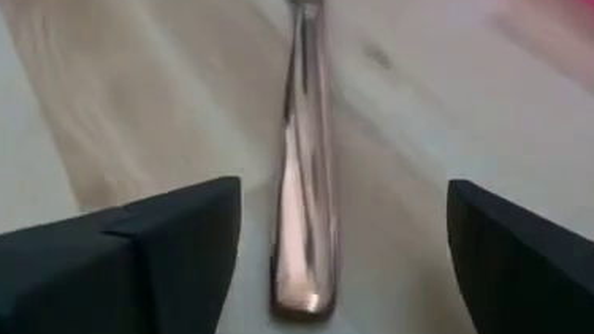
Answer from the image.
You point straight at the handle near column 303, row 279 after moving 0.3 in left and 0.4 in down.
